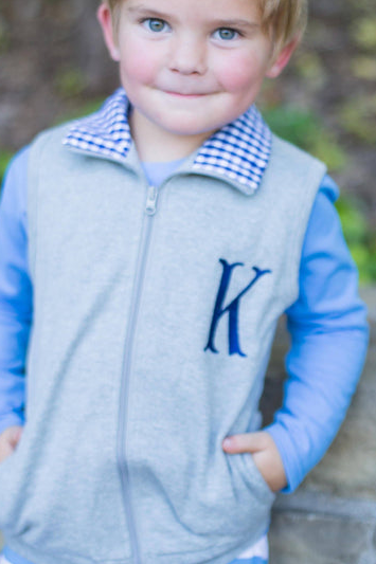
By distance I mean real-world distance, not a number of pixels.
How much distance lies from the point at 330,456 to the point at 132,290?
0.55m

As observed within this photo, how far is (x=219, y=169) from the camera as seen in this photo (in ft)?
4.16

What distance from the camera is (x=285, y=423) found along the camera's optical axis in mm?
1341

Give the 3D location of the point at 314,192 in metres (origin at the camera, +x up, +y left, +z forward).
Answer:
(0.16, -0.22, 1.32)

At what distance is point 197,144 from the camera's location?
1.35m

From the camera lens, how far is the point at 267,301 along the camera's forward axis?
129 cm

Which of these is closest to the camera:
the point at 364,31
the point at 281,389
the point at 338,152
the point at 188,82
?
the point at 188,82

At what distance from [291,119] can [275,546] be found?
2.54 m

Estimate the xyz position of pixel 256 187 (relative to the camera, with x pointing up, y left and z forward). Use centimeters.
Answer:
(16, -12, 128)

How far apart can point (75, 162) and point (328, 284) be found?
0.50m

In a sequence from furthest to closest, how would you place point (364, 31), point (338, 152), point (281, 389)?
point (364, 31) → point (338, 152) → point (281, 389)

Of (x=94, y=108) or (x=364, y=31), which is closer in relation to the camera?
(x=94, y=108)

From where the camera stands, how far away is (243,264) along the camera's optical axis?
4.20ft

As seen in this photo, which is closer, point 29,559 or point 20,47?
point 29,559

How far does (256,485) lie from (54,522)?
340 mm

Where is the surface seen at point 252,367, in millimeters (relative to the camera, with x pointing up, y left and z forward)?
(-144, -109, 1309)

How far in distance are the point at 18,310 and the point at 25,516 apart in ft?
1.28

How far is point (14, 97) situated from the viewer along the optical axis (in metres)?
4.54

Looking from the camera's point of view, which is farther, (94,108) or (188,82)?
(94,108)

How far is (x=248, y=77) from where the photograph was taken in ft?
4.04

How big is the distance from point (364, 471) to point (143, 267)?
626mm

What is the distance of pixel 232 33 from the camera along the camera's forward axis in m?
1.21

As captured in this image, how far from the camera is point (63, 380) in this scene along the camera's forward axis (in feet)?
4.28
